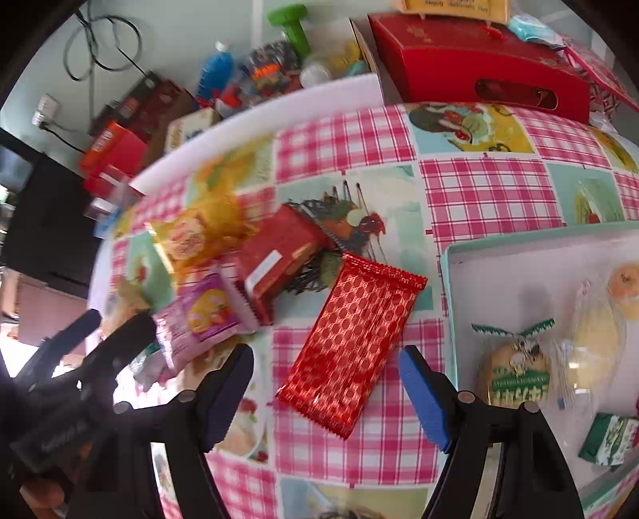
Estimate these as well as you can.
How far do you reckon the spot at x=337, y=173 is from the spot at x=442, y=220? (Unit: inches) The distance is about 3.7 inches.
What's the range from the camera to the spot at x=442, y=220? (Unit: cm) That's 16.2 centimetres.
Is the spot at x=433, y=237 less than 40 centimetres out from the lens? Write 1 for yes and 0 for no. 1
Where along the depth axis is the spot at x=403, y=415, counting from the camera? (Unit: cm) Estimated at 14.2 centimetres.
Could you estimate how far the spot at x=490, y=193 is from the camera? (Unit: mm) I'd say 150 millimetres.
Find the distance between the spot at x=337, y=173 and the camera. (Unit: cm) The depth is 19.2 centimetres.
